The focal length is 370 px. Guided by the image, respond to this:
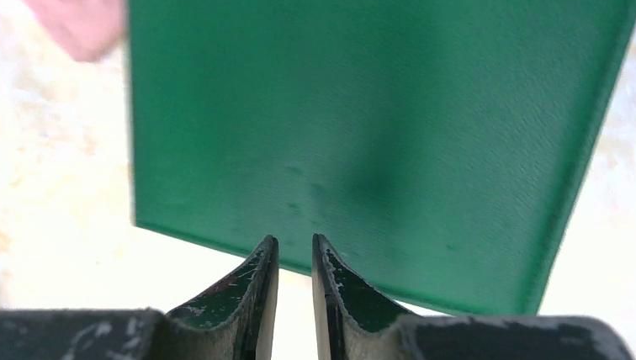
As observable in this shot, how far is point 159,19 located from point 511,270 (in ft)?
0.68

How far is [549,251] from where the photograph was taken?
15.2 cm

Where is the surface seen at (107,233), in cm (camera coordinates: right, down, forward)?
(-21.6, 5.5, 36.2)

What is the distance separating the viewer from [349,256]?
18.0cm

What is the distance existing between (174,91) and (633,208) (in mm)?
269

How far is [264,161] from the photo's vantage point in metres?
0.18

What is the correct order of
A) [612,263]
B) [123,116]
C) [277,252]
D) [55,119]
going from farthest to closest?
[55,119], [123,116], [612,263], [277,252]

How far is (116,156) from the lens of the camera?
333 millimetres

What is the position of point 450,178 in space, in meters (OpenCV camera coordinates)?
(0.056, 0.000, 0.157)

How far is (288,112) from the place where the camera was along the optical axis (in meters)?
0.17

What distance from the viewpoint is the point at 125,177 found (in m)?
0.34

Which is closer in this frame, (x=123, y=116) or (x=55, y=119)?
(x=123, y=116)

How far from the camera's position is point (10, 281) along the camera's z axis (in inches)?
17.29

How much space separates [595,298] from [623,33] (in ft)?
0.58

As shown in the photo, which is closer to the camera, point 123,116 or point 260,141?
point 260,141

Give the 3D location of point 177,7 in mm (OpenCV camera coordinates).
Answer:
(-70, -86, 180)

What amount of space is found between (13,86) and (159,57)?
0.917 ft

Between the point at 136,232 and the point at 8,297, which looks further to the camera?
the point at 8,297

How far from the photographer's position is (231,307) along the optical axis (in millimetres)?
75

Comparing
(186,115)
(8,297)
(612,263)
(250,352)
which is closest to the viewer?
(250,352)

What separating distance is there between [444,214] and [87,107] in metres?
0.33

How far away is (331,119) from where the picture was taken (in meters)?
0.17

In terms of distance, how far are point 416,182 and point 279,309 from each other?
0.20 metres
